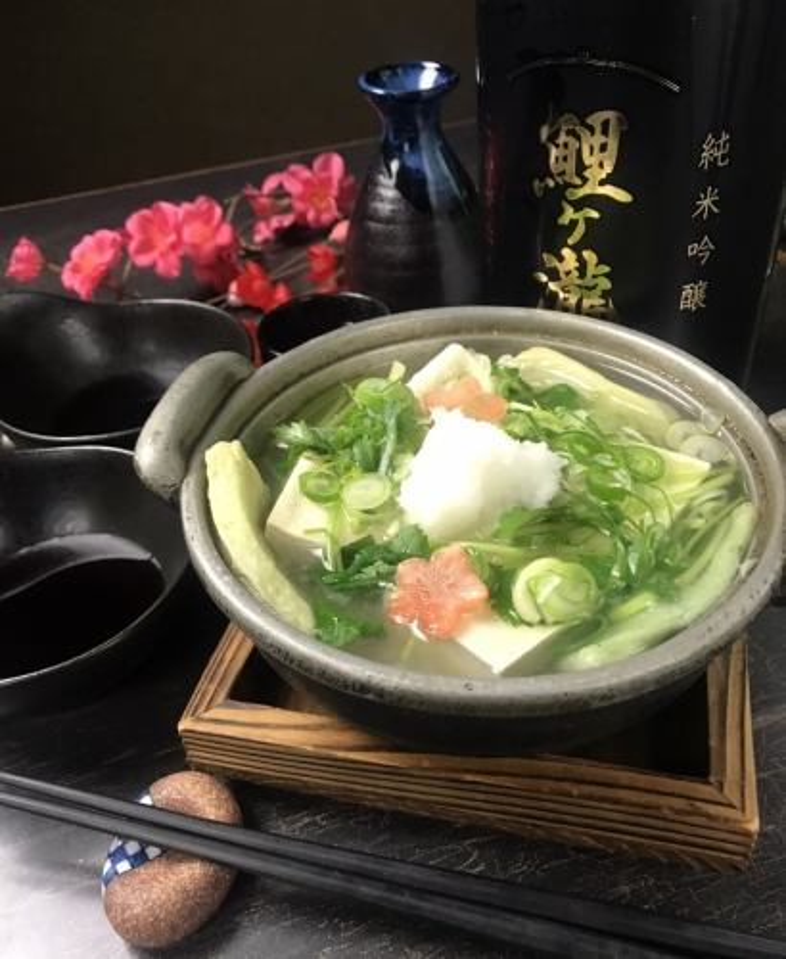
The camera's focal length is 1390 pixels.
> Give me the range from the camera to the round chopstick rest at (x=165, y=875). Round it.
39 cm.
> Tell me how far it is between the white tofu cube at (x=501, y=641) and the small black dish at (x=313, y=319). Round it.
22 cm.
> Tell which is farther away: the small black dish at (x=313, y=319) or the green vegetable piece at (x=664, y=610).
The small black dish.
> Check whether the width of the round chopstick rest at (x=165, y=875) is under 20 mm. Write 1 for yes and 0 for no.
0
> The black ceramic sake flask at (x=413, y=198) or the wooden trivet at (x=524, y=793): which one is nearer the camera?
The wooden trivet.
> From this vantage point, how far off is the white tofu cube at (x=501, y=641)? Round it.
38 cm.
